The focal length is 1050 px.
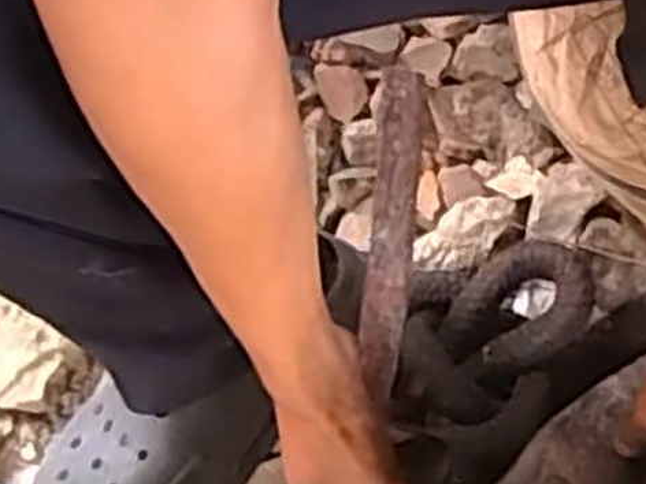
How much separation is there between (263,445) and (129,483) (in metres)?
0.091

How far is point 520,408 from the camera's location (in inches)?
26.51

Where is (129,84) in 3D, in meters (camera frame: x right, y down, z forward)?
(-0.063, -0.054, 0.362)

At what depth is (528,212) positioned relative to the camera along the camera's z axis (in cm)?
72.3

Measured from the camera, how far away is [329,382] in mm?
532

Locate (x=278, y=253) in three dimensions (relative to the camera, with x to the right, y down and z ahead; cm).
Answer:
(-1.7, 0.4, 45.7)

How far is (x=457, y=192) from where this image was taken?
75.4 cm

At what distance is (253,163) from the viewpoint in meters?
0.405

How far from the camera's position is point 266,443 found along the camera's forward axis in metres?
0.699

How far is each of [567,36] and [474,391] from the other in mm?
247

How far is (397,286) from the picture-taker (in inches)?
22.88

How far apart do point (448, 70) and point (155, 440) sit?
331 millimetres

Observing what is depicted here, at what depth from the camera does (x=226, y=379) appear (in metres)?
0.652

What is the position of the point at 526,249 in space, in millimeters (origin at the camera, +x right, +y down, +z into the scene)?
(135, 5, 681)

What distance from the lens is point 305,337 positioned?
0.507m

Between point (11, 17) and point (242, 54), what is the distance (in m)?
0.081
